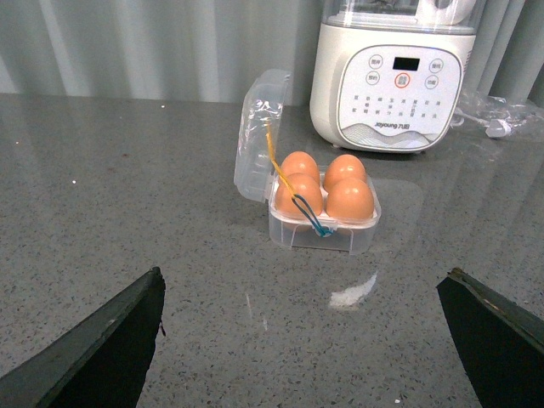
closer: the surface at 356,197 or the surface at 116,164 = The surface at 356,197
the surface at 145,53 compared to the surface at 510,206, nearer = The surface at 510,206
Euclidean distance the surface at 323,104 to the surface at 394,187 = 15.7 cm
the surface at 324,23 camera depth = 46.3 cm
